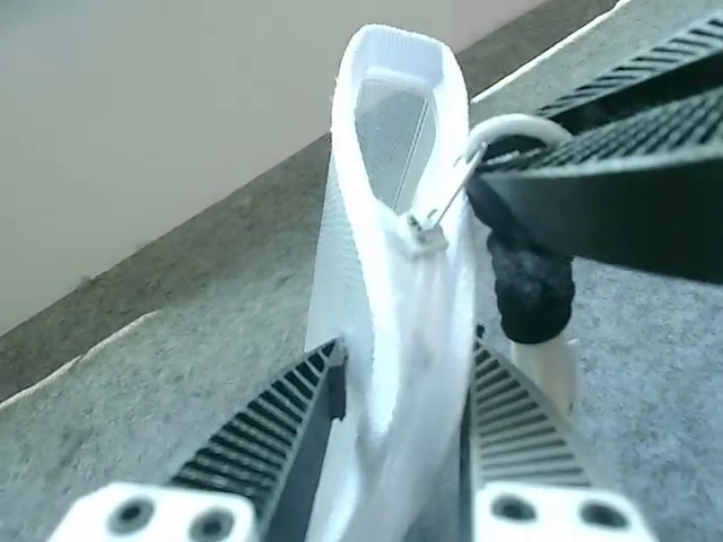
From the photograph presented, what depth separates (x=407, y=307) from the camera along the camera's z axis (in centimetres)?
10.8

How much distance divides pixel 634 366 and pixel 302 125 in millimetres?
363

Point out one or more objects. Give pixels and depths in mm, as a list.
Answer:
- pouch [390, 261]: 110 mm
- metal zipper slider [425, 220]: 112 mm

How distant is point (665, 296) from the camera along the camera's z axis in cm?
28.6

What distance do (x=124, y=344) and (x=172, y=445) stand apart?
0.111 meters

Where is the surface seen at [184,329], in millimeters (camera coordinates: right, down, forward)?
(-131, 44, 379)

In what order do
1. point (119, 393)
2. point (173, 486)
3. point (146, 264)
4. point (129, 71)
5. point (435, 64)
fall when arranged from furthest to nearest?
point (146, 264), point (129, 71), point (119, 393), point (435, 64), point (173, 486)

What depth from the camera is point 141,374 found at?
1.176ft

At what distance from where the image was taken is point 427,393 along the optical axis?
0.346ft

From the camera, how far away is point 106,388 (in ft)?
1.174

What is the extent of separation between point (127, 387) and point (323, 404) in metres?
0.284

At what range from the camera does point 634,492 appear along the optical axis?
0.224 m

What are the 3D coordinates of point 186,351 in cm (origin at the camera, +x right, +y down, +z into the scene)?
(-12.3, 5.8, 36.1)

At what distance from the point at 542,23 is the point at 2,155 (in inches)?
20.36

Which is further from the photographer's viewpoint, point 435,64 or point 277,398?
point 435,64

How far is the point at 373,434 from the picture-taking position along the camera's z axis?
109 millimetres

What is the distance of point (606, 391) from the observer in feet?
0.851

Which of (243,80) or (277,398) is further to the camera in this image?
(243,80)
